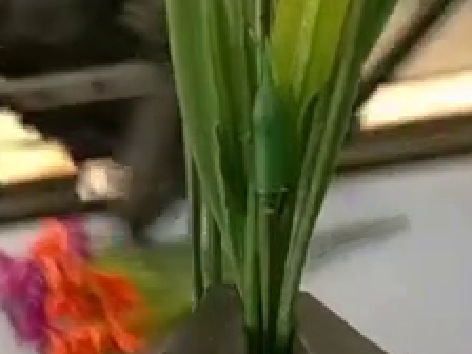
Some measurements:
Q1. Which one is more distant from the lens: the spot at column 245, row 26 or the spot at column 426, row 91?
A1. spot at column 426, row 91

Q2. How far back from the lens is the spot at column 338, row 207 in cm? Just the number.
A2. 59.9

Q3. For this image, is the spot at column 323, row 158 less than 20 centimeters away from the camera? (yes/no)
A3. Yes.

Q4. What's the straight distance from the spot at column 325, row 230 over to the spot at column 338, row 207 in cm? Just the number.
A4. 3.7

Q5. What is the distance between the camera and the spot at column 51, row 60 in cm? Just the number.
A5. 23.2

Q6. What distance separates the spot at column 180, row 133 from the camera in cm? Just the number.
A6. 19.5

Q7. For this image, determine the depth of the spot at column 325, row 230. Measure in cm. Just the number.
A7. 57.0

